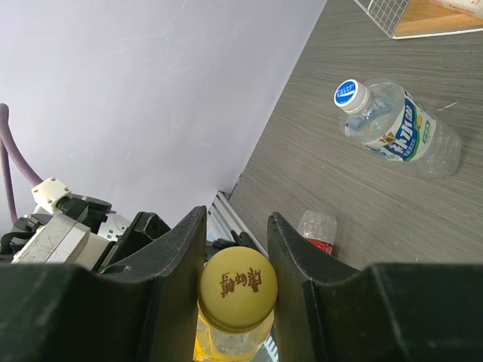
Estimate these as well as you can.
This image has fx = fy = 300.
Prompt: Which would a tape measure from the camera show a smaller reading for, the yellow bottle @ x=237, y=293 or the cap @ x=351, y=94?
Response: the yellow bottle

Prompt: Would the NumPy slice img[:, :img.shape[1] // 2] include the cap @ x=351, y=94?
Response: no

Prompt: If a scanner read the photo column by column starting from the left, which would it reach first: the yellow bottle @ x=237, y=293 or the cap @ x=351, y=94?
Response: the yellow bottle

